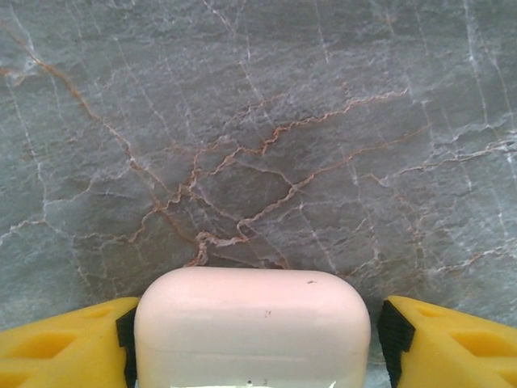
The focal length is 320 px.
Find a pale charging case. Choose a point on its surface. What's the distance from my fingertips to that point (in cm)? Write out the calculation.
Where the fingertips would meet: pixel (263, 310), depth ≈ 9.3 cm
Pale charging case: pixel (214, 326), depth ≈ 7.0 cm
Forward = object depth - fingertip depth = 7.0 - 9.3 = -2.3 cm
Right of the fingertips ≈ -1.1 cm
Down from the fingertips ≈ -0.5 cm
Straight-line distance = √(forward² + right² + down²) = √((-2.3)² + (-1.1)² + (-0.5)²) = 2.6 cm
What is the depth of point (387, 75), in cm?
8.2
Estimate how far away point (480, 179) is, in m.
0.086
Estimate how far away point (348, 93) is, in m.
0.083
